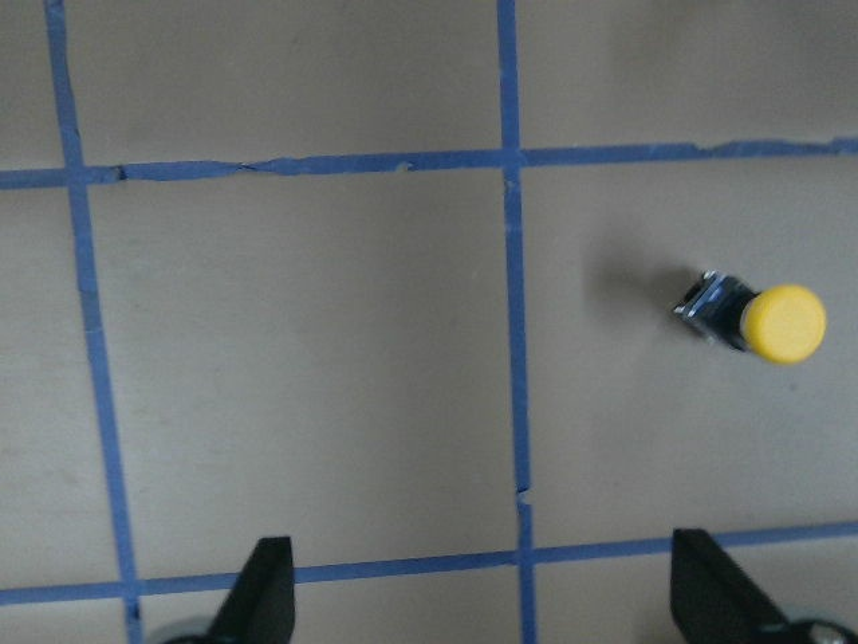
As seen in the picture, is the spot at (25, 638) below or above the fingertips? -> below
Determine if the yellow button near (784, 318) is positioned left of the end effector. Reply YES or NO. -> NO
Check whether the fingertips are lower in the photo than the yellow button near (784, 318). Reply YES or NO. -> YES
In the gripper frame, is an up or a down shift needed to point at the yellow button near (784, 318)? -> up
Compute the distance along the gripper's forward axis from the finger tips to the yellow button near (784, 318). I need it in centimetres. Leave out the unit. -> 13.1
